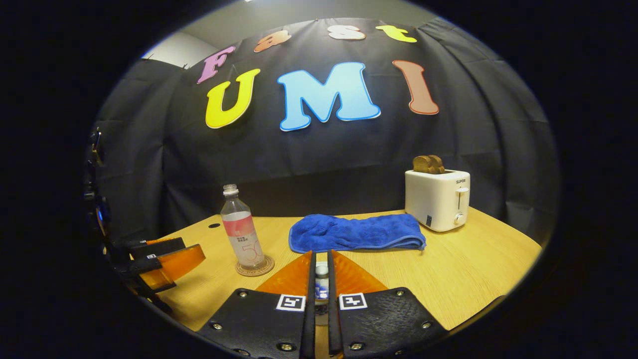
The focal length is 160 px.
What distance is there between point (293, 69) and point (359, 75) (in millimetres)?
309

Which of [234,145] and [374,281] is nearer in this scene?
[374,281]

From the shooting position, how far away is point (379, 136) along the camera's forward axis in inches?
21.58

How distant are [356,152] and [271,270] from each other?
1.645 ft

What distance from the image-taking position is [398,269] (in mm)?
229

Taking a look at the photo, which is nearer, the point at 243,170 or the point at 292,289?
the point at 292,289

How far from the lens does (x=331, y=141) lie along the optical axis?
575 mm

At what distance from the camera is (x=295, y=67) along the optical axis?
0.56 metres

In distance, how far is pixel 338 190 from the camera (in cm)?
59.9

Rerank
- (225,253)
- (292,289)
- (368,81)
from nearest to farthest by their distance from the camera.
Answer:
(292,289) < (225,253) < (368,81)

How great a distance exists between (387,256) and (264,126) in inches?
25.91

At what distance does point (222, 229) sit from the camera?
0.53 meters

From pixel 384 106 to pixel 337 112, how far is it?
0.19 m

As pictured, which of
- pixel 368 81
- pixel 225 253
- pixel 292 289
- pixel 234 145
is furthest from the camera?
pixel 234 145

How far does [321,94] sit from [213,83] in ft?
2.18

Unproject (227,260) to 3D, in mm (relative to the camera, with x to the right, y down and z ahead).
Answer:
(-230, 214, 307)

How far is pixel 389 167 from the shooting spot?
0.56 meters

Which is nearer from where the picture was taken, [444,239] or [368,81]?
[444,239]

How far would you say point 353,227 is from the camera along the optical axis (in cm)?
41.4

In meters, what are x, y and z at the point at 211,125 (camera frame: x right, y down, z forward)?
(-0.522, -0.317, 0.592)

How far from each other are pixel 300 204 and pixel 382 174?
0.34m

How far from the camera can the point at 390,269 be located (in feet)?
0.78

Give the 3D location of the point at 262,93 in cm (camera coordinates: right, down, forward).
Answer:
(-26.0, -46.1, 58.8)
